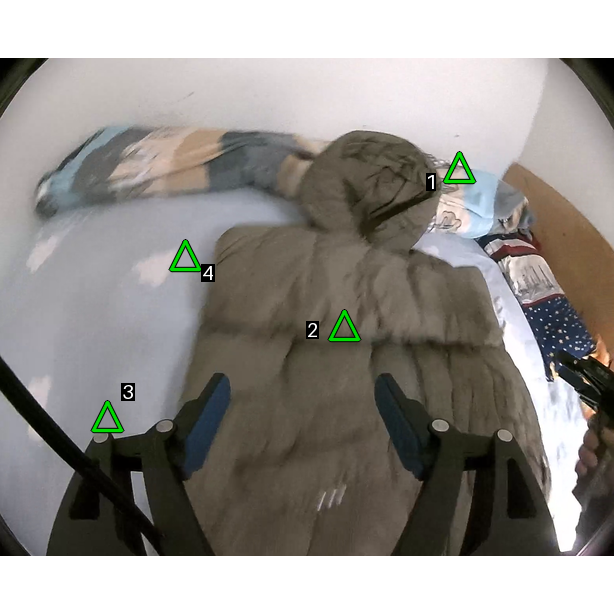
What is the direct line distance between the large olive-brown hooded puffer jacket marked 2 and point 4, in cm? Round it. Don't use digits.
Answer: twenty-eight centimetres
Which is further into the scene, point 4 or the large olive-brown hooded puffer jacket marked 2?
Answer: point 4
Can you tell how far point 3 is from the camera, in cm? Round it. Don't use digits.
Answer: eighteen centimetres
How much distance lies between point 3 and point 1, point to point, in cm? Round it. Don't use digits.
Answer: one hundred one centimetres
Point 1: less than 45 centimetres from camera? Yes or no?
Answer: no
